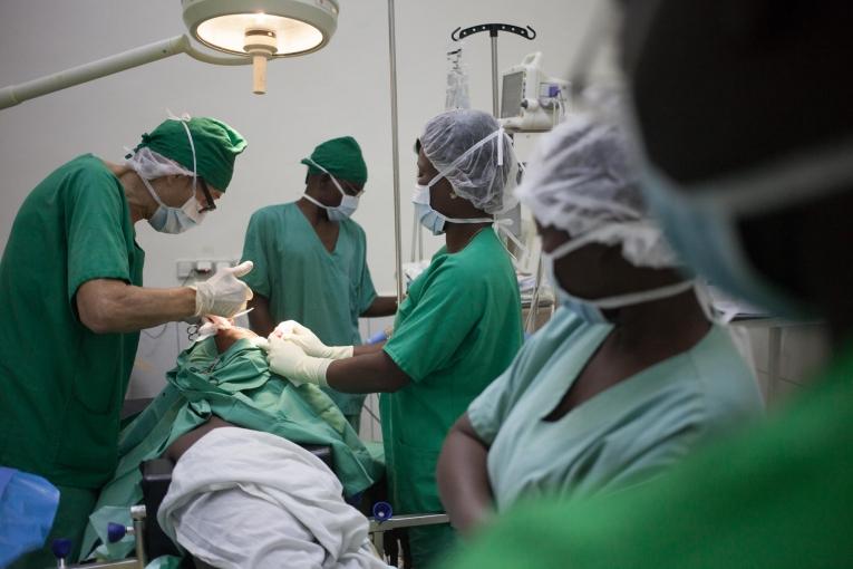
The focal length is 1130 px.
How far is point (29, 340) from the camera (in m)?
2.271
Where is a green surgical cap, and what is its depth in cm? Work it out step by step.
Location: (205, 145)
Edge pixels: (145, 133), (235, 157)
Size in pixels = √((235 − 145)² + (157 − 133)²) = 93 px
Real size ≈ 21.0 cm
Depth = focal length × real size / size in pixels = 1130 × 21.0 / 93 = 255.2 cm
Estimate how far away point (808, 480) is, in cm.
90.6
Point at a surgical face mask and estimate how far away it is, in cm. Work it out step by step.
Location: (606, 302)
Edge pixels: (545, 273), (689, 289)
Size in pixels = √((689 − 545)² + (289 − 273)²) = 145 px
Real size ≈ 17.7 cm
Depth = focal length × real size / size in pixels = 1130 × 17.7 / 145 = 137.9 cm
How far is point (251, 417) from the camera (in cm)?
234.0
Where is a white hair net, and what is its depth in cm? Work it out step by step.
Location: (593, 190)
Edge pixels: (544, 137), (664, 267)
Size in pixels = √((664 − 544)² + (267 − 137)²) = 177 px
Real size ≈ 21.1 cm
Depth = focal length × real size / size in pixels = 1130 × 21.1 / 177 = 134.7 cm
